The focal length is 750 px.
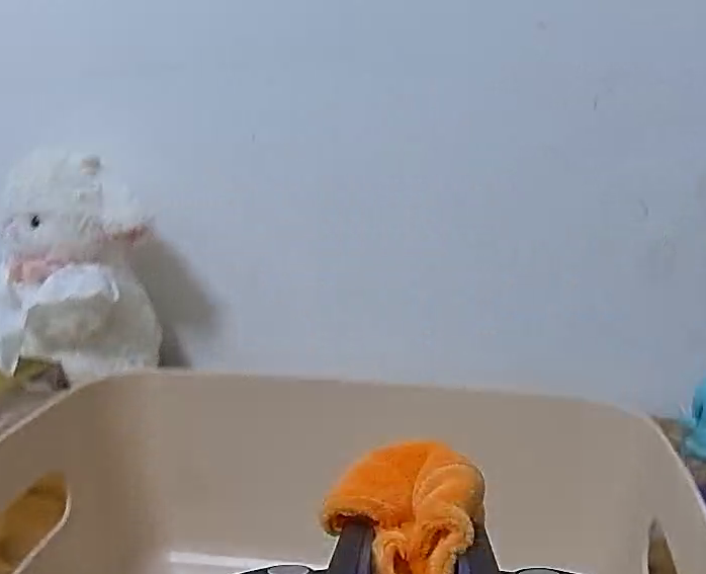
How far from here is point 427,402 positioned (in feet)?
1.23

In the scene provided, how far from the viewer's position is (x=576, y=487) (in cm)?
36.1

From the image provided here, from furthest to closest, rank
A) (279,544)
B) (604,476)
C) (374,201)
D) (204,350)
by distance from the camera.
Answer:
(204,350)
(374,201)
(279,544)
(604,476)

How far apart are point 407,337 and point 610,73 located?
283 millimetres

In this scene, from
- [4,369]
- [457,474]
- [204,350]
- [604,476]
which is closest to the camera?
[457,474]

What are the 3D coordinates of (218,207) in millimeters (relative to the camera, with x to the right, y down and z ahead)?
(-120, -72, 666)

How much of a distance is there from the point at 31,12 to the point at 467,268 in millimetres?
488

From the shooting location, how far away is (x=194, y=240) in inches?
26.79

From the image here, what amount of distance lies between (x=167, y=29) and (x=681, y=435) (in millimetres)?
564

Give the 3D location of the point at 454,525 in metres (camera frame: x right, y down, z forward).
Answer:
(0.017, 0.040, 0.121)

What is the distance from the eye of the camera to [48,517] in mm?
462

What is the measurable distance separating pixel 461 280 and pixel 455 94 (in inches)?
6.13

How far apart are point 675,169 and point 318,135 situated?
295 mm

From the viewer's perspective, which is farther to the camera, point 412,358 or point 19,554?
point 412,358

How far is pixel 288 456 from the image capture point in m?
0.39

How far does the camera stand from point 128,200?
1.959 feet

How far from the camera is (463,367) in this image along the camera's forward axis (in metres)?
0.65

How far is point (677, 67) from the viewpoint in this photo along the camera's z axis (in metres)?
0.54

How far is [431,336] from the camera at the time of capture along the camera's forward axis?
650 millimetres

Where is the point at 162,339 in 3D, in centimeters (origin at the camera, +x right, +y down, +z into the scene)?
(-18.5, 4.8, 71.4)

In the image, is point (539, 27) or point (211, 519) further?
point (539, 27)

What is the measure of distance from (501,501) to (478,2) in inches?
15.48

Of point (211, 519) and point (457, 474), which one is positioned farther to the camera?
point (211, 519)
